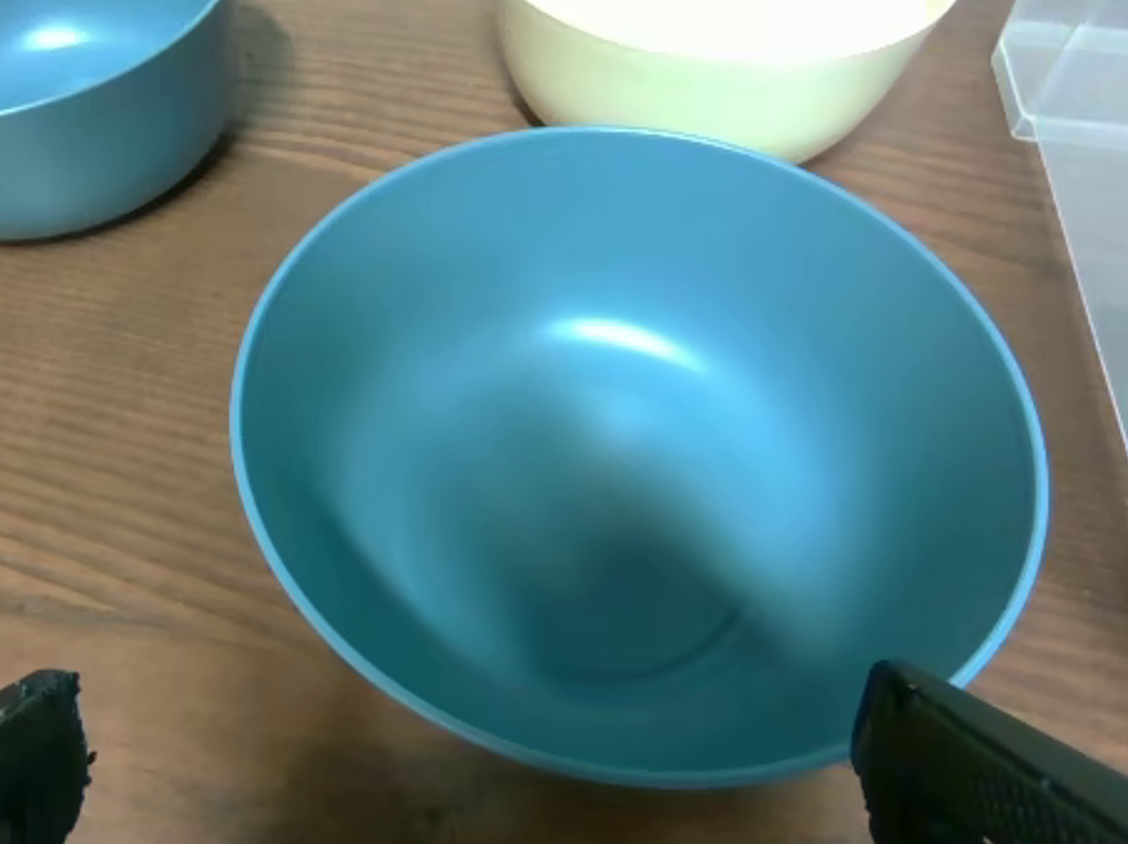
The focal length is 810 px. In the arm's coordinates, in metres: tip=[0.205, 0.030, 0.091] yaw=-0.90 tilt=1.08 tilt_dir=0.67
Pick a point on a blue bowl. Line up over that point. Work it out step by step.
Blue bowl: pixel (638, 449)
Spot straight below the gripper: (447, 842)
Gap right in the image ~ 0.053 m
Gap up in the image ~ 0.101 m
Image right, in the arm's axes = (cos(yaw), sin(yaw)) = (cos(-0.90), sin(-0.90)) = (0.622, -0.783)
Image up, in the arm's axes = (-sin(yaw), cos(yaw)) = (0.783, 0.622)
Move = gap right * image right + gap up * image up = 0.053 * (0.622, -0.783) + 0.101 * (0.783, 0.622) = (0.112, 0.021) m
Target = tip + move = (0.205, 0.030) + (0.112, 0.021) = (0.317, 0.051) m
Distance to move = sqrt(0.112**2 + 0.021**2) = 0.114 m
Lined up before the move (within 0.02 m)? 0.114 >= 0.02, so no
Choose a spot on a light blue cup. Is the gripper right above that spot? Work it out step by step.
Light blue cup: pixel (63, 60)
Spot straight below the gripper: (447, 842)
Gap right in the image ~ -0.170 m
Gap up in the image ~ 0.301 m
Image right, in the arm's axes = (cos(yaw), sin(yaw)) = (cos(-0.90), sin(-0.90)) = (0.622, -0.783)
Image up, in the arm's axes = (-sin(yaw), cos(yaw)) = (0.783, 0.622)
Move = gap right * image right + gap up * image up = -0.170 * (0.622, -0.783) + 0.301 * (0.783, 0.622) = (0.130, 0.320) m
Target = tip + move = (0.205, 0.030) + (0.130, 0.320) = (0.335, 0.350) m
Distance to move = sqrt(0.130**2 + 0.320**2) = 0.345 m
Lined up (within 0.02 m)? 0.345 >= 0.02, so no
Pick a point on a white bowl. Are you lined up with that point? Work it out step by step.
White bowl: pixel (755, 58)
Spot straight below the gripper: (447, 842)
Gap right in the image ~ 0.089 m
Gap up in the image ~ 0.200 m
Image right, in the arm's axes = (cos(yaw), sin(yaw)) = (cos(-0.90), sin(-0.90)) = (0.622, -0.783)
Image up, in the arm's axes = (-sin(yaw), cos(yaw)) = (0.783, 0.622)
Move = gap right * image right + gap up * image up = 0.089 * (0.622, -0.783) + 0.200 * (0.783, 0.622) = (0.212, 0.055) m
Target = tip + move = (0.205, 0.030) + (0.212, 0.055) = (0.417, 0.085) m
Distance to move = sqrt(0.212**2 + 0.055**2) = 0.219 m
Lined up (within 0.02 m)? 0.219 >= 0.02, so no
